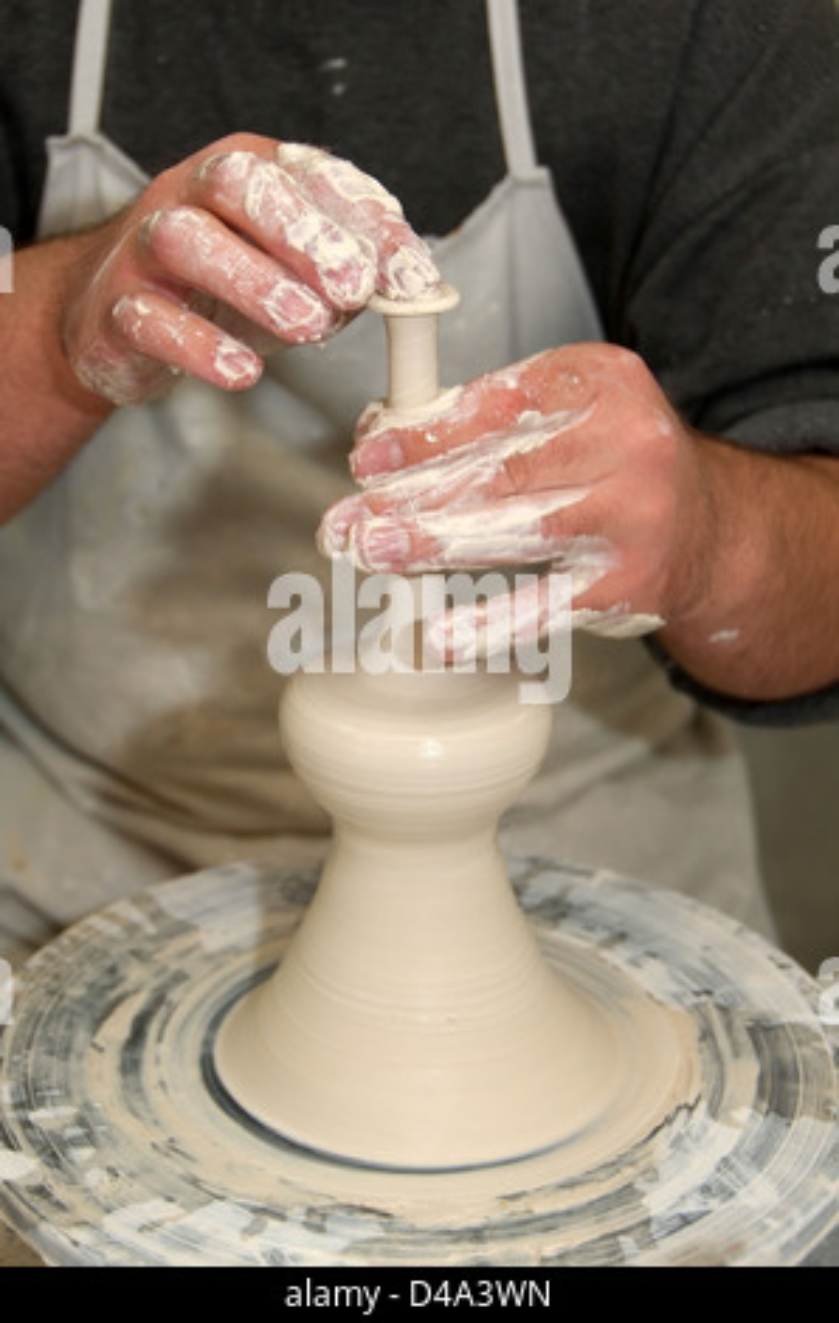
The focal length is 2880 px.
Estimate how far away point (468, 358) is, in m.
1.395
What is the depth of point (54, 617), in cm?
143.0
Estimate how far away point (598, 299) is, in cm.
145.4
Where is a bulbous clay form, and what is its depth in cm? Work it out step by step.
Position in the image: (429, 950)
Opposite edges: (373, 679), (474, 1163)
Size in pixels = √((474 - 373)² + (1163 - 679)²) = 494 px
Real size ≈ 19.0 cm
Distance from the camera = focal length × real size / size in pixels = 2880 × 19.0 / 494 = 110.8 cm
